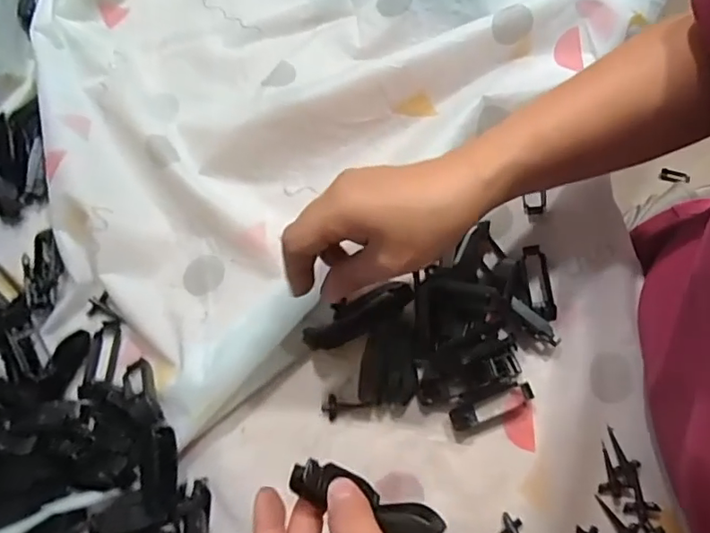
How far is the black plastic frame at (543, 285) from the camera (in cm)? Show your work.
Edge pixels: (532, 245), (547, 320)
Real size: about 5.6 cm
Size in pixels = sqrt((547 - 532)^2 + (320 - 245)^2) = 76 px
Focal length: about 540 px
Depth = focal length * real size / size in pixels = 540 * 5.6 / 76 = 39.8 cm
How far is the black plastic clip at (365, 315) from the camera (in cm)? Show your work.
Edge pixels: (304, 342), (412, 288)
Real size: about 8.4 cm
Size in pixels = sqrt((412 - 304)^2 + (342 - 288)^2) = 121 px
Depth = focal length * real size / size in pixels = 540 * 8.4 / 121 = 37.5 cm
